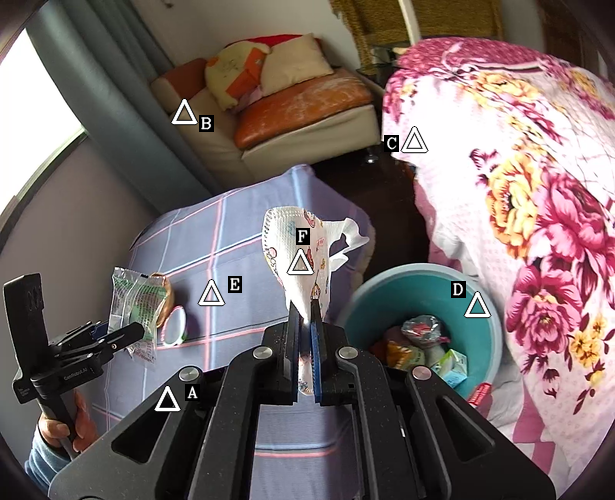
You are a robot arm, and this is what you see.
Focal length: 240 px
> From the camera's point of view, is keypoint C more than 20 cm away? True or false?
true
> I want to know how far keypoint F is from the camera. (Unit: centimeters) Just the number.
11.3
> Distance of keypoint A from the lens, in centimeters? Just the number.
4.9
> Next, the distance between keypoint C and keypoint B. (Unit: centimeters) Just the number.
90.3
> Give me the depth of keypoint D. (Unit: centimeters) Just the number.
25.5
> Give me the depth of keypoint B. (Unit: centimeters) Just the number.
79.2
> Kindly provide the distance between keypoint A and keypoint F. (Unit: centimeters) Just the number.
8.2
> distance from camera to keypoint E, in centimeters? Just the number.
35.3
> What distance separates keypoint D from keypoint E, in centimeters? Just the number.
39.9
